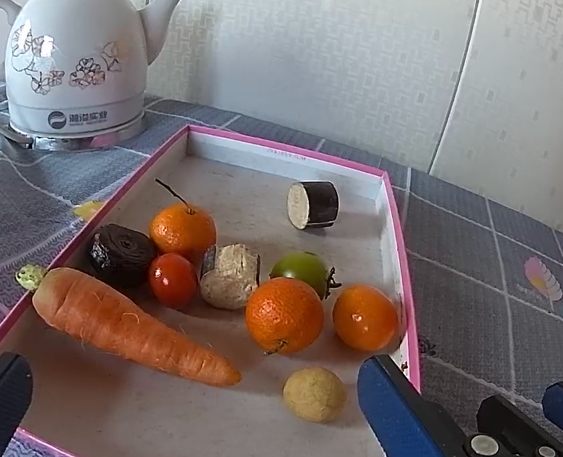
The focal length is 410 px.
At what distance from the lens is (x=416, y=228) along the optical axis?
351 mm

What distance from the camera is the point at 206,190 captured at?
0.33 metres

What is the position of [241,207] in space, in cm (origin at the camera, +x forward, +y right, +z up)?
(31.7, -3.1, 1.6)

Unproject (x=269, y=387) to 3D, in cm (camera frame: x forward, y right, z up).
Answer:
(18.9, -0.4, -7.7)

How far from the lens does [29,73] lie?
296 mm

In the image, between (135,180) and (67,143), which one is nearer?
(135,180)

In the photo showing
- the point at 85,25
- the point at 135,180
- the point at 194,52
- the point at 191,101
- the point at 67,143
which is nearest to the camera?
the point at 135,180

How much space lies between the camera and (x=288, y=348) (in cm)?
19.5

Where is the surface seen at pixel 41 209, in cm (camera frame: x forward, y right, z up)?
(25.6, -16.9, 1.4)

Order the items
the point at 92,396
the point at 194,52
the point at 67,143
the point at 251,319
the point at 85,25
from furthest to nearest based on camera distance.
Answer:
1. the point at 194,52
2. the point at 67,143
3. the point at 85,25
4. the point at 251,319
5. the point at 92,396

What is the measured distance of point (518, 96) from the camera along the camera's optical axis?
0.39 m

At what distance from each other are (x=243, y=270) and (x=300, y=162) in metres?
0.17

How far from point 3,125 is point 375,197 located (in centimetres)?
38.8

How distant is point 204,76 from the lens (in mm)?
490

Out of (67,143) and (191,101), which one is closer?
(67,143)

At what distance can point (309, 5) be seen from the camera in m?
0.41

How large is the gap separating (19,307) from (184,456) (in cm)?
10.1

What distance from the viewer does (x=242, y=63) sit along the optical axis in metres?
0.47

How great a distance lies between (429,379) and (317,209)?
138 mm

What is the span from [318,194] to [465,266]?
0.14 m

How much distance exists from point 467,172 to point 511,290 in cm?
19.2

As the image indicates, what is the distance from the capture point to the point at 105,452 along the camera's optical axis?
0.14 meters

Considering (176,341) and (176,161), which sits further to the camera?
(176,161)
